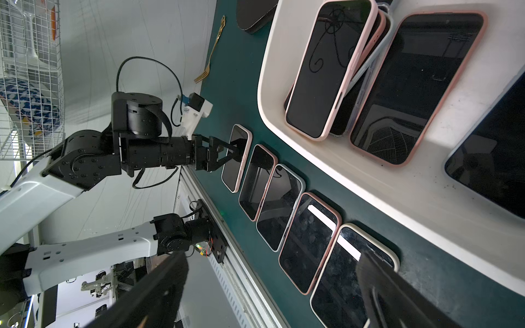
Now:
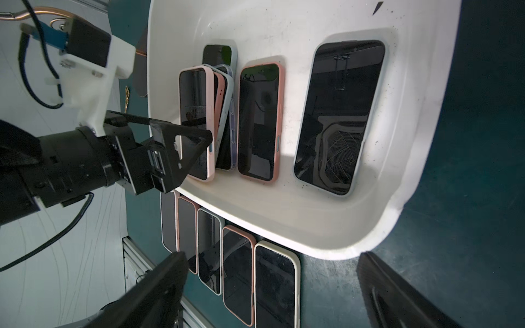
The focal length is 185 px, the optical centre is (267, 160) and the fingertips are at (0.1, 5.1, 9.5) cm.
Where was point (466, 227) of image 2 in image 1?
out of view
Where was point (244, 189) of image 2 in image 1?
[356, 161]
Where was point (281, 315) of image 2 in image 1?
[351, 303]
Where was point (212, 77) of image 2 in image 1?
[375, 14]
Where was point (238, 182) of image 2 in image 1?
[348, 153]
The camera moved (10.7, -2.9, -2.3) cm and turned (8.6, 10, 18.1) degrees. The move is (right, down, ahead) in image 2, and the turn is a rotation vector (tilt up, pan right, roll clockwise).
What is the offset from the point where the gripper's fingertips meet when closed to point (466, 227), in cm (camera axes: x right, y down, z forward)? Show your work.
In image 1: out of view, so can't triangulate
Estimated depth: about 15.7 cm
Right of the camera: about 17.0 cm
Down from the camera: about 5.4 cm
Offset = (right, down, depth) - fingertips = (17.0, 5.4, 15.7) - (0.1, 5.1, 9.5) = (16.9, 0.3, 6.2) cm
Would the fingertips close on that exact spot? no
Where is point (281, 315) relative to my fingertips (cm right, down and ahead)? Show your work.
In image 1: (351, 303)
Lens distortion: small
Corrected for the turn = (351, 303) rotated by (-8.6, -10, -18.1) degrees = (367, 306)
Parallax in x = 367 - 281 = 86 px
Pixels from centre = 367 - 267 = 100 px
Depth = (focal length * move right - pixels from centre * move ahead) / parallax = (185 * 10.7 - 100 * (-2.3)) / 86 = (1979.5 - (-230)) / 86 = 2209.5 / 86 = 25.7 cm
Right of the camera: about 2.0 cm
Down from the camera: about 20.2 cm
Offset = (right, down, depth) - fingertips = (2.0, 20.2, 25.7) - (0.1, 5.1, 9.5) = (1.9, 15.1, 16.2) cm
Would the fingertips close on that exact spot? no
